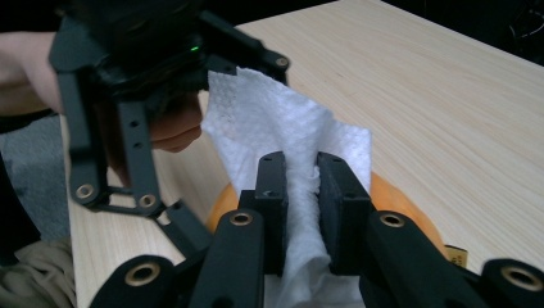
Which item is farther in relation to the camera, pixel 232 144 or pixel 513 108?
pixel 513 108

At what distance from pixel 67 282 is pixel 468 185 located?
1.346 ft

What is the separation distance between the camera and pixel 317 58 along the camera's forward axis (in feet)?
1.37

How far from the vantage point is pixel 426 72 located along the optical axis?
0.39 meters

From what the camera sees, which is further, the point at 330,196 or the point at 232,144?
the point at 232,144

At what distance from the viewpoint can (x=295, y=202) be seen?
9.1cm

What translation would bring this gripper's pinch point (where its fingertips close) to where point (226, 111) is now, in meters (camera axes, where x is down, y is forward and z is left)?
(-0.026, 0.013, 0.029)

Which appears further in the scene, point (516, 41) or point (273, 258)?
point (516, 41)

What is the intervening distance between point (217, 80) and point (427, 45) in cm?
43.4

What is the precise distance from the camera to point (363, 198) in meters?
0.07

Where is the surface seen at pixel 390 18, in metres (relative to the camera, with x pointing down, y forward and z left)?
(-0.249, 0.510, -0.219)

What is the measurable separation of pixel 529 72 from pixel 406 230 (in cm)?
46.8

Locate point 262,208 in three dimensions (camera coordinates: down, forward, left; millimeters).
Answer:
(14, 74, 2)

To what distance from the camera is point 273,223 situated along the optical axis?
0.07 m

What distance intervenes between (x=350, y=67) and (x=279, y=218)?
1.216 feet

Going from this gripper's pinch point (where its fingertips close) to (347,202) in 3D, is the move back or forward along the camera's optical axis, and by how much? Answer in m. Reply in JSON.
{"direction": "back", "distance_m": 0.042}

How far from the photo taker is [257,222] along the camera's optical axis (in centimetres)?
6.7

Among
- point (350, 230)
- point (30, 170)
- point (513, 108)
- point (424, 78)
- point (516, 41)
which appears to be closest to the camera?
point (350, 230)

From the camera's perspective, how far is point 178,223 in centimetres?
11.1

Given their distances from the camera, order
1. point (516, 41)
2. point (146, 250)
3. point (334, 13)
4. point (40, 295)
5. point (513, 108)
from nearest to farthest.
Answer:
1. point (146, 250)
2. point (40, 295)
3. point (513, 108)
4. point (334, 13)
5. point (516, 41)

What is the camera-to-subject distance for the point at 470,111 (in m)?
0.33

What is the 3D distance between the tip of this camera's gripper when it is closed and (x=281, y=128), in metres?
0.02

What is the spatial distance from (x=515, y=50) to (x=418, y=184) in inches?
64.18

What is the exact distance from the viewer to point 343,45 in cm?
44.4

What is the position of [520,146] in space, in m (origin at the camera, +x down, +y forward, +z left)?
(-0.007, 0.287, -0.258)

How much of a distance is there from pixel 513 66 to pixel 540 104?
0.09 meters

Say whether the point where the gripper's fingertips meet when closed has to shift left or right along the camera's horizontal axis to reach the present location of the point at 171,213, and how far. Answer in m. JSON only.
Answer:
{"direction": "left", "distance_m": 0.049}
